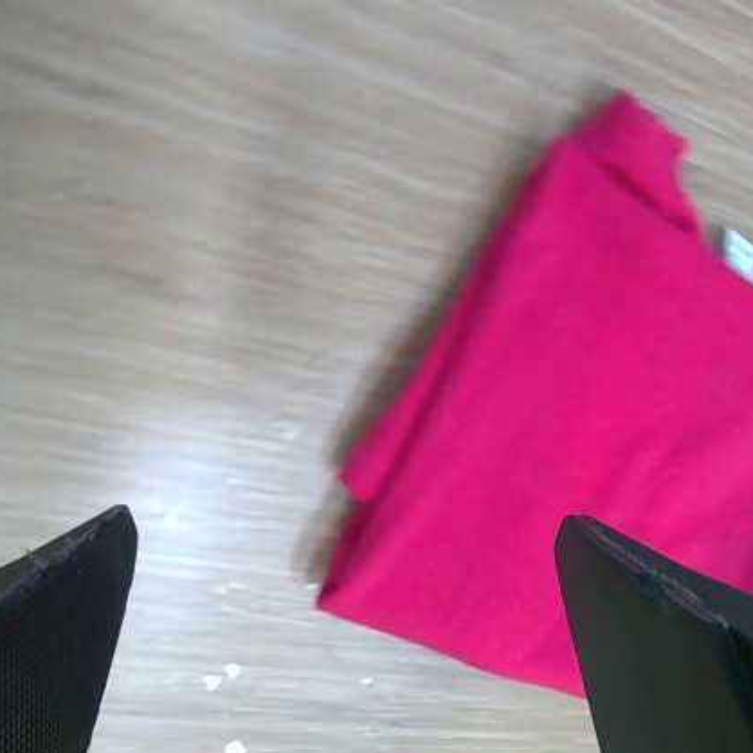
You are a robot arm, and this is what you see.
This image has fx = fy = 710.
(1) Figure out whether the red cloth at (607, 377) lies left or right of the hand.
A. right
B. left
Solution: A
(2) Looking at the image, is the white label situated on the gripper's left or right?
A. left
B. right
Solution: B
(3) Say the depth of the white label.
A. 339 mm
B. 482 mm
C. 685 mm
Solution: A
